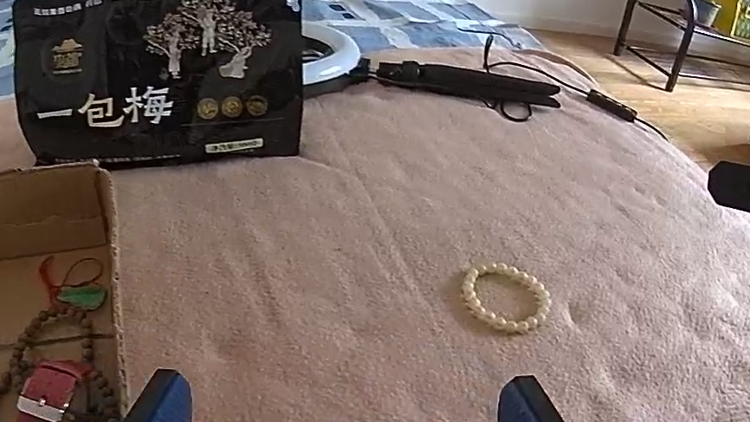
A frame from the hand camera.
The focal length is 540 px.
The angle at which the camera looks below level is 36°.
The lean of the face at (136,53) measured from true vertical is 17°.
